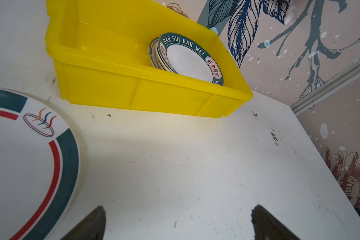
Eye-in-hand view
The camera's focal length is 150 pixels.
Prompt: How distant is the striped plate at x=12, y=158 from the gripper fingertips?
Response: Around 19.7 centimetres

